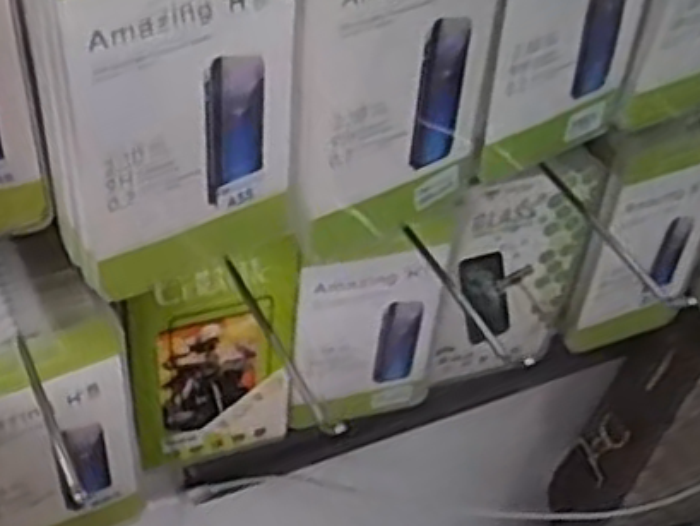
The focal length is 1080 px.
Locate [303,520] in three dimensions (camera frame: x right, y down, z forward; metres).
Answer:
(-0.052, 0.287, 1.202)

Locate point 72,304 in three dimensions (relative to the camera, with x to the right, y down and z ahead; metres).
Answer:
(-0.126, 0.019, 0.490)

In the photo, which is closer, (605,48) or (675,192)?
(605,48)

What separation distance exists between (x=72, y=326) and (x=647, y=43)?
0.30m

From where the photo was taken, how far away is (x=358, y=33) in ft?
1.31

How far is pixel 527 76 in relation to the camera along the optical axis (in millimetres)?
480

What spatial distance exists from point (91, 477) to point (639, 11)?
1.149 feet

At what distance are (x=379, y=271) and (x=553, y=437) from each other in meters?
0.56

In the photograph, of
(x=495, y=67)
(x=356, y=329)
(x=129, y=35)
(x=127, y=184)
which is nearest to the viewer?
(x=129, y=35)

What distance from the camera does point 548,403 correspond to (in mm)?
1053

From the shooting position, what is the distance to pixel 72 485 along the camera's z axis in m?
0.54

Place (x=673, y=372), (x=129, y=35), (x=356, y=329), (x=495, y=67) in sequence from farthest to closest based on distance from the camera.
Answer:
(x=673, y=372), (x=356, y=329), (x=495, y=67), (x=129, y=35)

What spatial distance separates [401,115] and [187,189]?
92mm

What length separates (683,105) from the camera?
0.61 metres

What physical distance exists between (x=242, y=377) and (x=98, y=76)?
26.0 cm

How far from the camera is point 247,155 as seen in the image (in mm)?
430

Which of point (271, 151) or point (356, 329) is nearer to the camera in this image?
point (271, 151)

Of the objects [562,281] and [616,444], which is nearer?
[562,281]

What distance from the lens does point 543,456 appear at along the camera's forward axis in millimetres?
1084

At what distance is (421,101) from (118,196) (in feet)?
0.42

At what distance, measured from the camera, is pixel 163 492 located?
771mm

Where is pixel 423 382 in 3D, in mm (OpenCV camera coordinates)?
(45, 74, 667)

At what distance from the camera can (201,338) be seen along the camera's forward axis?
0.56 metres
